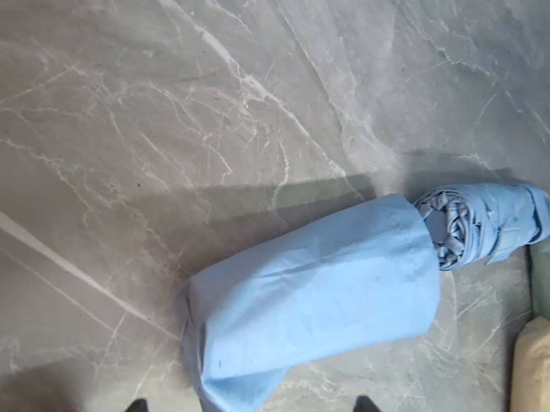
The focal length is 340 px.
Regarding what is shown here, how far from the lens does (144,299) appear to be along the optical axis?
154 mm

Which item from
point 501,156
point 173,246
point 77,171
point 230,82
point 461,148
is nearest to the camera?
point 77,171

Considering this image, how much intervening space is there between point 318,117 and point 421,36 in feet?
0.454

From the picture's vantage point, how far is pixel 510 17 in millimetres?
385

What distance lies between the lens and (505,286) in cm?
34.6

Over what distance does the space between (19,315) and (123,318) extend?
0.040 metres

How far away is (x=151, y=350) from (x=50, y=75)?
12.2 cm

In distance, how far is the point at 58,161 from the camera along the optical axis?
0.139m

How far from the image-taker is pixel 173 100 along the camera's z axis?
170mm

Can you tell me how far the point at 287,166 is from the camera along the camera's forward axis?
20.6 cm

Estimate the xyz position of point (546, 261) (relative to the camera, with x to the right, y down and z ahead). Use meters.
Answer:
(0.269, 0.053, 0.353)

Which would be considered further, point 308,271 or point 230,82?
point 230,82

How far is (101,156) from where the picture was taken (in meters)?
0.149

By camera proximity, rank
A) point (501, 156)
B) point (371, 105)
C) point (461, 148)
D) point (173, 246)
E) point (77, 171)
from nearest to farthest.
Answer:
1. point (77, 171)
2. point (173, 246)
3. point (371, 105)
4. point (461, 148)
5. point (501, 156)

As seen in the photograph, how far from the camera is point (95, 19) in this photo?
0.502ft

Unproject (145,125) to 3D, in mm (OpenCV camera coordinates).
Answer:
(-63, -36, 161)

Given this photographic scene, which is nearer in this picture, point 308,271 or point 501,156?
point 308,271

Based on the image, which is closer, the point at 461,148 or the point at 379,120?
the point at 379,120

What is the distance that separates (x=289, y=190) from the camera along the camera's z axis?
0.206 m

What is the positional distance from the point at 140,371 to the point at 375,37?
25.7 centimetres

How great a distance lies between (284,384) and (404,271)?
0.301 feet

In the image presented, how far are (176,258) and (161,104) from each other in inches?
2.82

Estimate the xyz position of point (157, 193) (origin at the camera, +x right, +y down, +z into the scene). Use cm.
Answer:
(-5.8, -0.6, 16.2)
